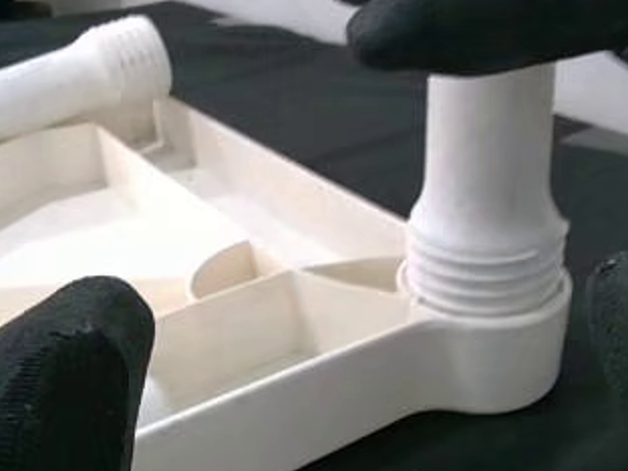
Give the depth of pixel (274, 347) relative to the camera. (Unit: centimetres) 31.1 cm.
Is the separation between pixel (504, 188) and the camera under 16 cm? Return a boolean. False
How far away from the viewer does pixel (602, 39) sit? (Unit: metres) 0.202 m.
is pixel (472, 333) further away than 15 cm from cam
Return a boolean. True
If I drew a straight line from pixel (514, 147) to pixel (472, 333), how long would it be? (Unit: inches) 2.3 in.
